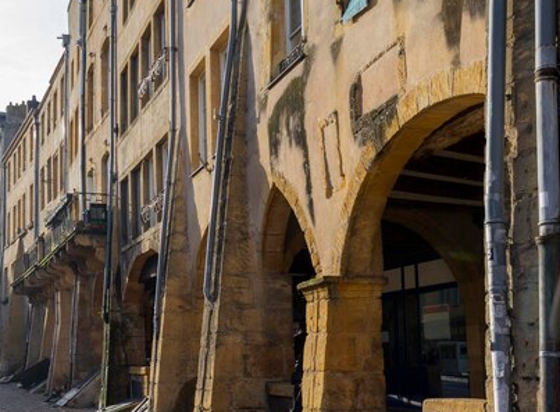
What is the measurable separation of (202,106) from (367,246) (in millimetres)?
6601

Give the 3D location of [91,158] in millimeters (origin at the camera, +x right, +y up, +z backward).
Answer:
(-5066, 1266, -24960)

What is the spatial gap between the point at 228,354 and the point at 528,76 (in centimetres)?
680

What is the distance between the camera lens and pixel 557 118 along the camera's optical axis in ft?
18.5

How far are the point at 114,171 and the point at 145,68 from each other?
2954mm

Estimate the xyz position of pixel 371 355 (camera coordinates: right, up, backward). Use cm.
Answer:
(90, -147, -930)

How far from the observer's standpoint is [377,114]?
27.7ft

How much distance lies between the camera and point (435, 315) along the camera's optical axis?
577 inches

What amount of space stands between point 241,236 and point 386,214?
220 centimetres

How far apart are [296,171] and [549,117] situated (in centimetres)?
506

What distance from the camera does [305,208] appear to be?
10.2 metres

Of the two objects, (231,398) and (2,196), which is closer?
(231,398)

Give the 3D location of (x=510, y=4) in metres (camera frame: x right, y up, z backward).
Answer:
(1.49, 1.31, -6.16)

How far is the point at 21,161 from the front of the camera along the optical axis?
39.8 metres

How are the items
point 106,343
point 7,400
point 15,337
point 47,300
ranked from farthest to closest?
1. point 15,337
2. point 47,300
3. point 7,400
4. point 106,343

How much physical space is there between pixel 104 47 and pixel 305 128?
49.3 feet

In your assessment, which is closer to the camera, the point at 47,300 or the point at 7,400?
the point at 7,400

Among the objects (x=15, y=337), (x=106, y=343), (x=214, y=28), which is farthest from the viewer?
(x=15, y=337)

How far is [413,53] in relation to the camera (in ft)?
25.5

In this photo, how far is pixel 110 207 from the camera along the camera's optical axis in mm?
21011

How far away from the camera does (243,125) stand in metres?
12.2

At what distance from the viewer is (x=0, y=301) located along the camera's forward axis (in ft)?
146

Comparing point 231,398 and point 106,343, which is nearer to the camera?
point 231,398
